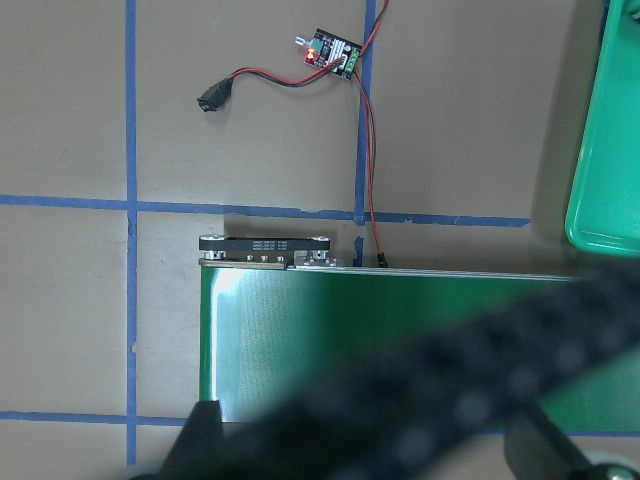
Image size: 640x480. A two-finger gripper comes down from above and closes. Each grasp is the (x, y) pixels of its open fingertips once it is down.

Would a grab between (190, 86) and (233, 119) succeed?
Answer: Yes

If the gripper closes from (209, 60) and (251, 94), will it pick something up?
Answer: No

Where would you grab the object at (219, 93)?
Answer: [[202, 82], [232, 108]]

